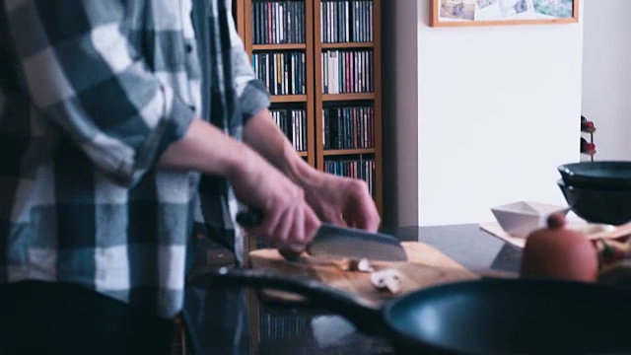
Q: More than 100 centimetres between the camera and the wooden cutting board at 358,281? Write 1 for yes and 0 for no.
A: 1
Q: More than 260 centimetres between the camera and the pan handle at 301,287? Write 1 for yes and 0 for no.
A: 0
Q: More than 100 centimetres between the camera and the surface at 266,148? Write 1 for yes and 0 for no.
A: 1
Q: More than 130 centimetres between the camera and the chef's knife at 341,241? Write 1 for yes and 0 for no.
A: 1
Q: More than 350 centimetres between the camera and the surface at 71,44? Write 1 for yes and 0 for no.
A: 0
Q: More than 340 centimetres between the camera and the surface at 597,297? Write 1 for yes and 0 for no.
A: 0
